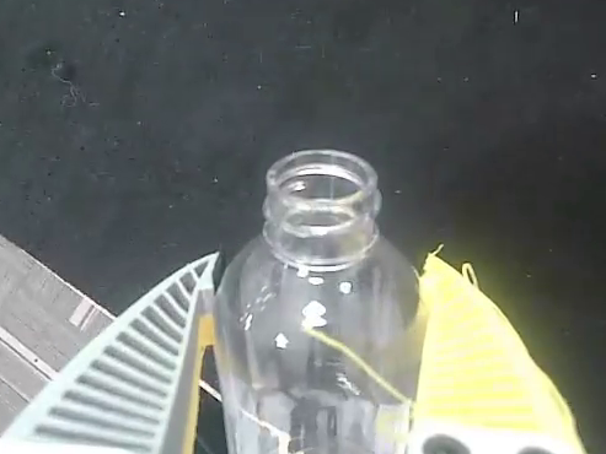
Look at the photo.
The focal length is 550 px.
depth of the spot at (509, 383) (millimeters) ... 93
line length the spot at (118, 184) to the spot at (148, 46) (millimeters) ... 57
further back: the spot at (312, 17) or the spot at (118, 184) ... spot at (118, 184)
